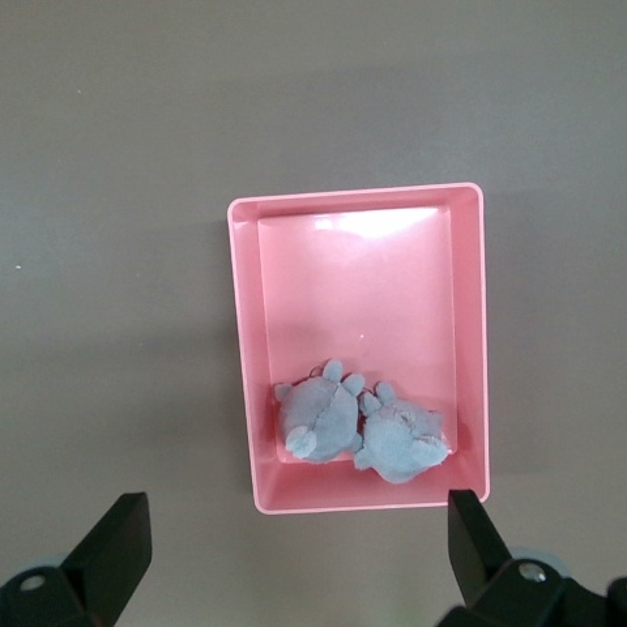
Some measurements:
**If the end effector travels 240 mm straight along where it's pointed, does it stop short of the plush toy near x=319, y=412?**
Yes

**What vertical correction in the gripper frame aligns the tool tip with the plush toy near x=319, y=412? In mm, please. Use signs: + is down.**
86

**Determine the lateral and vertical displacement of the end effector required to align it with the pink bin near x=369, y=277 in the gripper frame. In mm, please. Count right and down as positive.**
[57, -54]

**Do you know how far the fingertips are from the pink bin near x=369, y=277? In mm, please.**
434

